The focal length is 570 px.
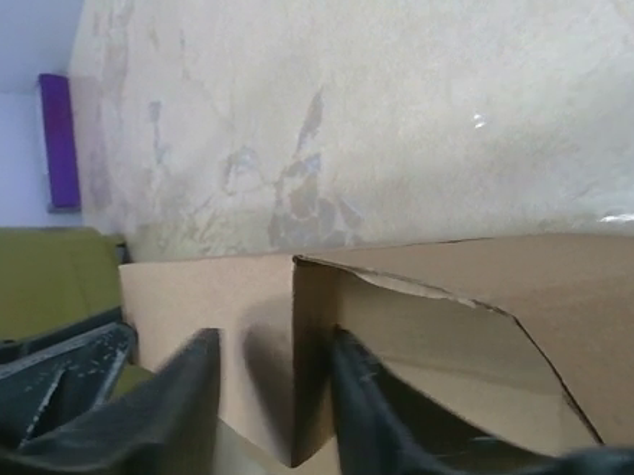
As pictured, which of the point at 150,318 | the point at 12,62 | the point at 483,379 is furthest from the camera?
the point at 12,62

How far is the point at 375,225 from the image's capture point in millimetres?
251

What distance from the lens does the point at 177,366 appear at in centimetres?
11.0

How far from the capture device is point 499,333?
0.635 feet

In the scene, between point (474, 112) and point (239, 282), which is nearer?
point (239, 282)

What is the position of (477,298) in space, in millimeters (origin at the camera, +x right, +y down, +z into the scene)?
(28, 11, 100)

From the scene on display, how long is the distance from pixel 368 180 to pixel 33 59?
675 millimetres

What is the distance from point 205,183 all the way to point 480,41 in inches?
9.70

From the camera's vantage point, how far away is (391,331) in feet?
0.79

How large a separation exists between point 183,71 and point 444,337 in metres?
0.30

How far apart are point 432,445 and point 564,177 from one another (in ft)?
0.42

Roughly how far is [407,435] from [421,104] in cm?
16.7

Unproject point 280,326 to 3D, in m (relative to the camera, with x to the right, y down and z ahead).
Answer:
(-0.009, 0.021, 0.130)

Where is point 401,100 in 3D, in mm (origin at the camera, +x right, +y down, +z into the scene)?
(33, -55, 233)

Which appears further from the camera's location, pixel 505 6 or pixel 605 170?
pixel 505 6

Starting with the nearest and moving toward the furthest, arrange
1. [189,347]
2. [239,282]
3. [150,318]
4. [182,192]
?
[189,347], [239,282], [150,318], [182,192]

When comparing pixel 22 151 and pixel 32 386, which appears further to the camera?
pixel 22 151

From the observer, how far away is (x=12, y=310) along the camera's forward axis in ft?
1.48

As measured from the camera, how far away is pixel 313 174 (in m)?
0.29

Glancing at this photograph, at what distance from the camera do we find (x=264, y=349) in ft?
0.45

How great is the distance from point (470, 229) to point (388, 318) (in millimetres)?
55

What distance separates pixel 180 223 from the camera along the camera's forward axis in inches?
17.66

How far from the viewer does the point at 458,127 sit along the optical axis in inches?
8.22
